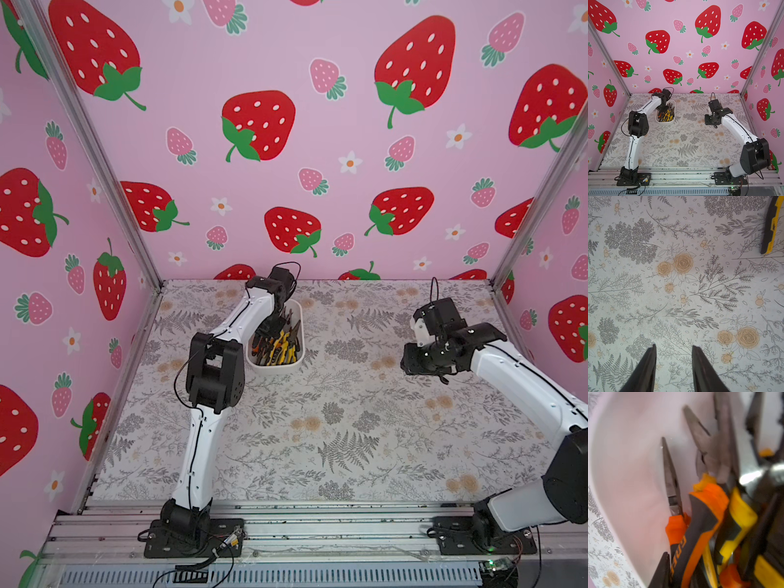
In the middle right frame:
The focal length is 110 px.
(1) Report the point-to-point distance between pixel [716, 228] and pixel [694, 279]. Report lengths in centimeters. Digits only.
Solution: 10.0
(2) How far is pixel [667, 259] from where the picture was taken, in centimeters? Digits only.
Solution: 22.7
(3) What depth would a depth sensor at the camera report for pixel [763, 222], in centimeters? Digits only.
Solution: 21.4
(4) Please tell me the depth of pixel [726, 225] as seen from the camera. Report lengths in centimeters. Digits only.
Solution: 21.7
